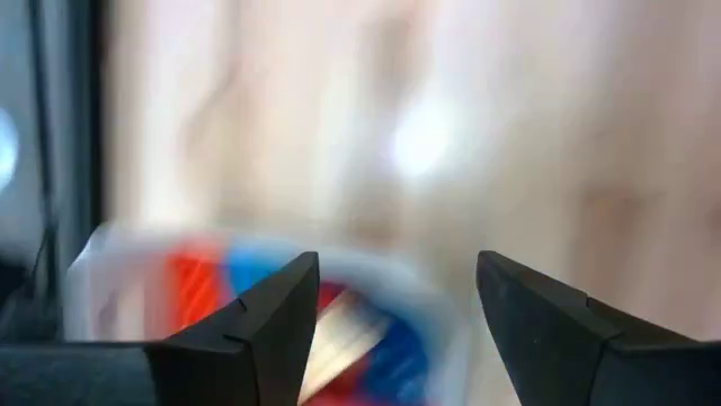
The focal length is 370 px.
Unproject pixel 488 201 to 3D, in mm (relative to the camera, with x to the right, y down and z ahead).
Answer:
(71, -3, 207)

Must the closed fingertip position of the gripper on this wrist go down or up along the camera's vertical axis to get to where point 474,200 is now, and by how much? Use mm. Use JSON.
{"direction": "up", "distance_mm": 22}

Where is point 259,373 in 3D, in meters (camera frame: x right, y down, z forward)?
(-0.018, 0.029, 0.062)

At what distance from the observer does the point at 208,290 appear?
219 millimetres

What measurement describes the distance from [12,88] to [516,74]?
1.128 feet

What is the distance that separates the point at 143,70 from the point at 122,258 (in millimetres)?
135

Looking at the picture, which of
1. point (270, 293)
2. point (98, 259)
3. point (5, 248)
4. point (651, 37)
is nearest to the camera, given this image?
point (270, 293)

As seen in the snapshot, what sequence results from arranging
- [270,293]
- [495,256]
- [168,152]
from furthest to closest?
[168,152] → [495,256] → [270,293]

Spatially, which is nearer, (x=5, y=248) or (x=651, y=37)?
(x=651, y=37)

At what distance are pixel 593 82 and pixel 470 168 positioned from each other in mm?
74

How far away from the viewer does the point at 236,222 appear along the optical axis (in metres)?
0.254

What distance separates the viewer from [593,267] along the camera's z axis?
0.199 meters

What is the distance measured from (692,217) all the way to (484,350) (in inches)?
5.12

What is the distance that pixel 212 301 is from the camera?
21.9 cm

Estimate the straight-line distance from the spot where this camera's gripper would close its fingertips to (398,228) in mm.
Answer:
115

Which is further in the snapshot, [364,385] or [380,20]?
[380,20]

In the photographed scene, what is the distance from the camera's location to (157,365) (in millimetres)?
37

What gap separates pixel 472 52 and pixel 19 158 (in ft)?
1.084

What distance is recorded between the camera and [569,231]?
199 millimetres

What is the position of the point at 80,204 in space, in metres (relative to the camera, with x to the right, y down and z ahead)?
(-0.212, -0.001, 0.270)

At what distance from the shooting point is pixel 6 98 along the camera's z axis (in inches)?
10.47

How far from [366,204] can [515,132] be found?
3.71 inches

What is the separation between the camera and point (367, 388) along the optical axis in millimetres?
177

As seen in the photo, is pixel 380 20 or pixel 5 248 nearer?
pixel 380 20

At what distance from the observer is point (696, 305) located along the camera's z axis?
18.8 centimetres

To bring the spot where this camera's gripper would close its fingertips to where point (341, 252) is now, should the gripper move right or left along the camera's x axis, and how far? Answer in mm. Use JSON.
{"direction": "left", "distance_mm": 24}

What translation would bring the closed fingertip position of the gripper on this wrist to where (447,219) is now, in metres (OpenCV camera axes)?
(0.039, -0.011, 0.106)
